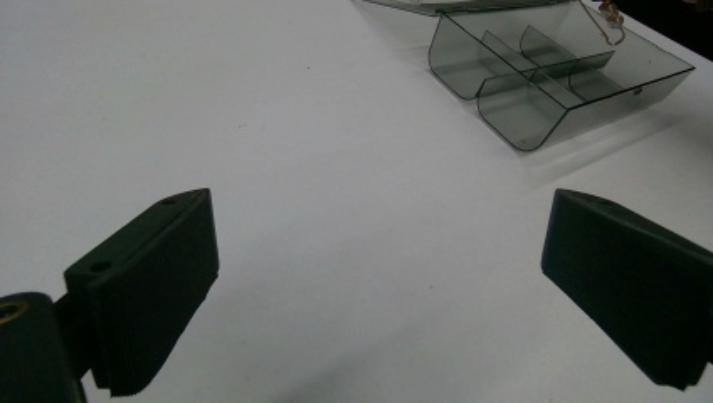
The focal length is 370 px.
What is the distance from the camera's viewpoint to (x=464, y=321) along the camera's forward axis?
16.9 centimetres

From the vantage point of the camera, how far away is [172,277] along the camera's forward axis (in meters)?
0.074

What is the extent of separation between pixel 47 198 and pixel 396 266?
165 millimetres

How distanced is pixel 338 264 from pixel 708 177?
0.312m

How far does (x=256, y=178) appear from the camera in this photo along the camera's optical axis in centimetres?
19.7

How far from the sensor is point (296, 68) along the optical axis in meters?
0.270

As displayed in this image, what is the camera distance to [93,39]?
243 mm

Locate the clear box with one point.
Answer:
[545,71]

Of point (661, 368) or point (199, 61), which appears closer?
point (661, 368)

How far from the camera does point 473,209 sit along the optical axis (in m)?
0.215

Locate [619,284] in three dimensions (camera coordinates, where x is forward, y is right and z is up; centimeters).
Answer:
(7.8, 5.6, -1.8)

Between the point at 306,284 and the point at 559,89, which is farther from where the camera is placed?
the point at 559,89

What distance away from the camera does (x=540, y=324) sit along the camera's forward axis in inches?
6.93

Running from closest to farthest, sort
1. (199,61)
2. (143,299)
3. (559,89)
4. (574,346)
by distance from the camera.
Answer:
(143,299) → (574,346) → (199,61) → (559,89)

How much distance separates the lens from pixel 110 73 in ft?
0.741

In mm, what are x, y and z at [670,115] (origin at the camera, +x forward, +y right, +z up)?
(341, 295, 82)

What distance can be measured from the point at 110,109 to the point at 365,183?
0.152 m

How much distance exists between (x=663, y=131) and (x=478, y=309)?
28.0cm
